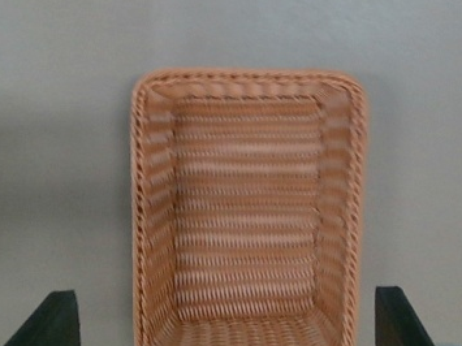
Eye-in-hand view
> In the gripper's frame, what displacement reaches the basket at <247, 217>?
Left: 0.1 cm; down: 11.3 cm; forward: 42.1 cm.
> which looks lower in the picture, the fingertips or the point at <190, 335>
The point at <190, 335>.
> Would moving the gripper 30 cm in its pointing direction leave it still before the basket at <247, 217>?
Yes.
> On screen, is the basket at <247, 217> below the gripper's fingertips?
No.
